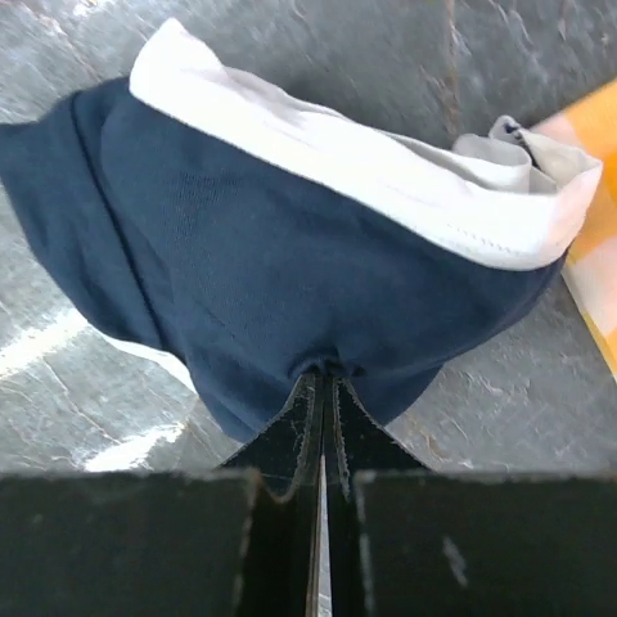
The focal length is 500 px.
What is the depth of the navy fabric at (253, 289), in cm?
14.8
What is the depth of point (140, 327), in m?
0.167
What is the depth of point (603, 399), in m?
0.178
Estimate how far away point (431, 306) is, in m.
0.128
